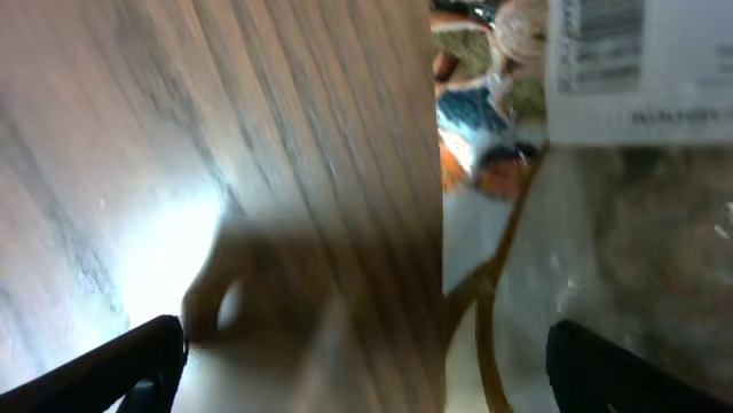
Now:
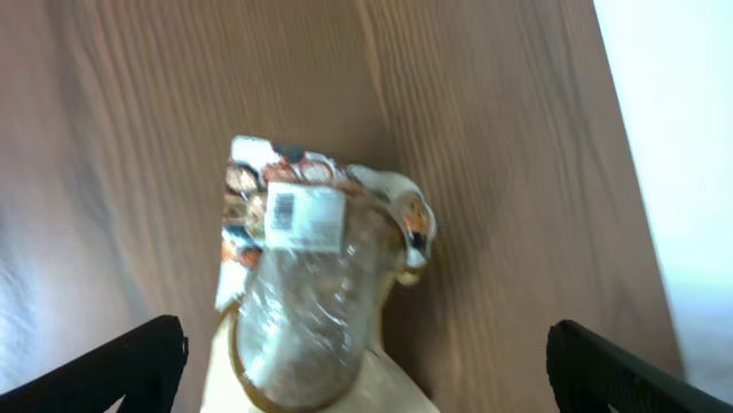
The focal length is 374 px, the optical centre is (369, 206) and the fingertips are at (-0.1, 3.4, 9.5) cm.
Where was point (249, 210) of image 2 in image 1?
[496, 52]
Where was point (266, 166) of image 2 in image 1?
out of view
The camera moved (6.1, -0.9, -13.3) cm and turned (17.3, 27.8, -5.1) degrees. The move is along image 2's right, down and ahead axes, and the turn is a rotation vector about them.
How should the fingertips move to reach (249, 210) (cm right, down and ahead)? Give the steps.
Same point in image 1: (496, 52)
Lens distortion: small
Corrected for the turn = (496, 52) rotated by (-17.3, -27.8, 5.1) degrees = (313, 181)
Parallax in x = 313 - 249 = 64 px
Pixels from centre = 313 - 369 = -56 px
Depth = (focal length * move right - pixels from centre * move ahead) / parallax = (374 * 6.1 - (-56) * (-13.3)) / 64 = (2281.4 - 744.8) / 64 = 1536.6 / 64 = 24.0 cm
Right of the camera = (x - centre x) * depth / focal length = (249 - 369) * 24.0 / 374 = -7.7 cm
Down from the camera = (y - centre y) * depth / focal length = (210 - 206) * 24.0 / 374 = 0.3 cm
Offset = (right, down, depth) - fingertips = (-7.7, 0.3, 24.0) - (-0.1, 3.4, 9.5) = (-7.6, -3.1, 14.5) cm
Would closing now pinch that exact spot? no
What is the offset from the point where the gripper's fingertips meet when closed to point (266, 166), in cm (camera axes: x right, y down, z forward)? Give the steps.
Same point in image 1: out of view, so can't triangulate
Depth by eye ~ 24.3 cm
Right of the camera = (x - centre x) * depth / focal length = (266 - 369) * 24.3 / 374 = -6.7 cm
Down from the camera = (y - centre y) * depth / focal length = (166 - 206) * 24.3 / 374 = -2.6 cm
Offset = (right, down, depth) - fingertips = (-6.7, -2.6, 24.3) - (-0.1, 3.4, 9.5) = (-6.6, -6.0, 14.8) cm
Would closing now pinch that exact spot? no
